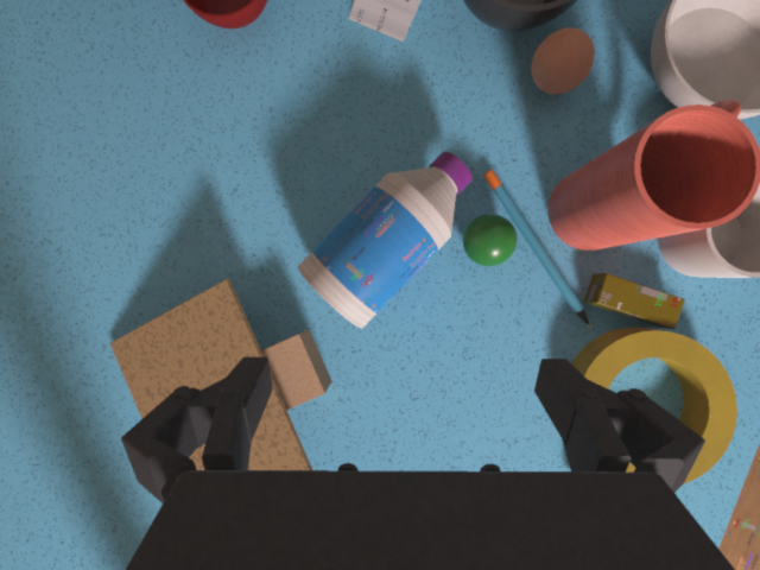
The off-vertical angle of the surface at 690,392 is 0°.
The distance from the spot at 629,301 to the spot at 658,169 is 0.095 meters.
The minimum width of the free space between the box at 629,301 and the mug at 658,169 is 0.019 meters.
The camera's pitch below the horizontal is 88°.
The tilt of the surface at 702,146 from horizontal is 90°.
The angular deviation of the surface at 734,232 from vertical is 89°.
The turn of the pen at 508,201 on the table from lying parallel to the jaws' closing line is 57°.
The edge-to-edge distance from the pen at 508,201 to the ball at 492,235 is 0.013 meters.
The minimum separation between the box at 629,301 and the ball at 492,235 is 0.072 meters.
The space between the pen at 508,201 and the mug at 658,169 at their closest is 0.016 meters.
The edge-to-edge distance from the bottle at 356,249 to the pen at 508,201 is 0.027 meters.
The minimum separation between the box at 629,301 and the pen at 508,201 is 0.004 meters.
